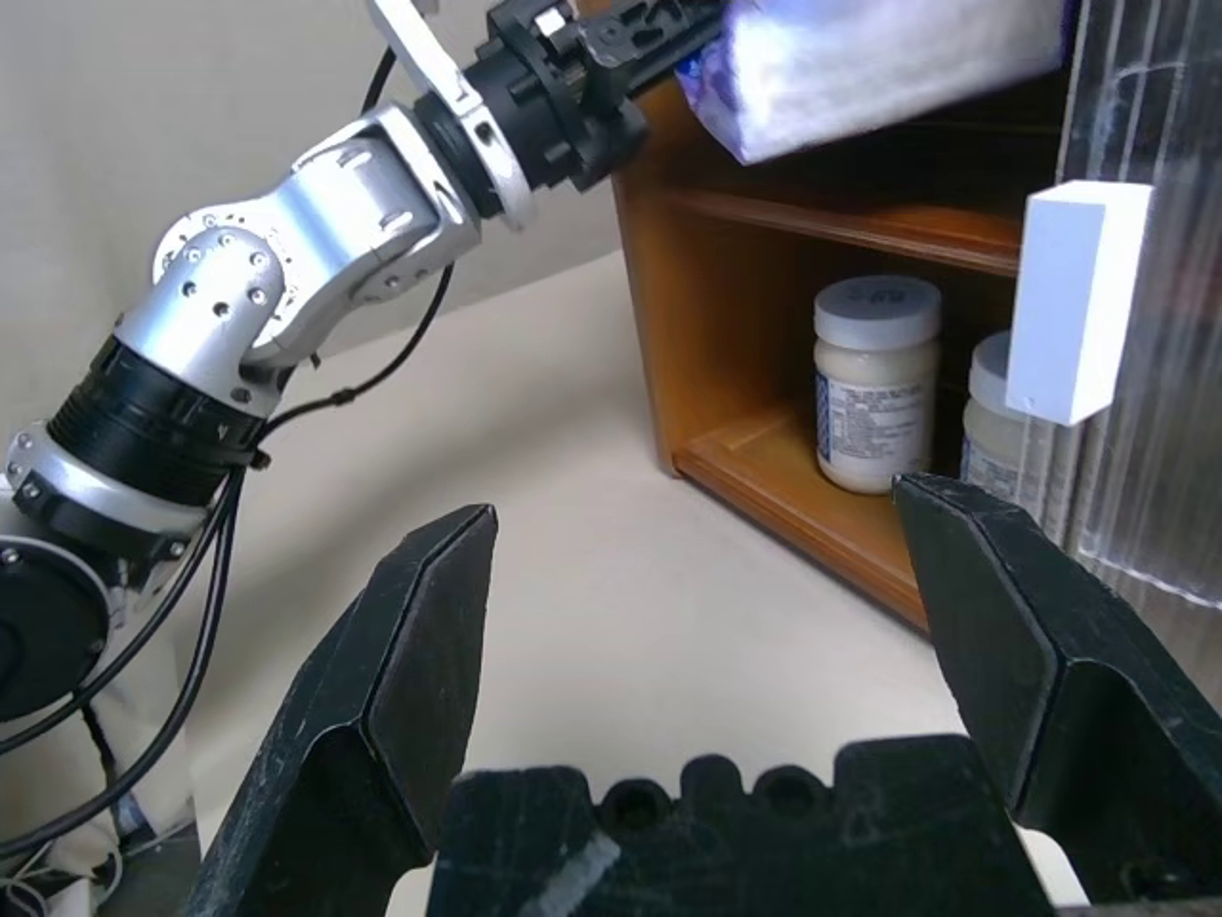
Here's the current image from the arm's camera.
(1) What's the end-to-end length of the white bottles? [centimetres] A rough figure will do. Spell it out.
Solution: Ten centimetres.
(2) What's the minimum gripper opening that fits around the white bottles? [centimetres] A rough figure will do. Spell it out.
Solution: Five centimetres.
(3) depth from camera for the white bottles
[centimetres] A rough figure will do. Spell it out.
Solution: Thirty-three centimetres.
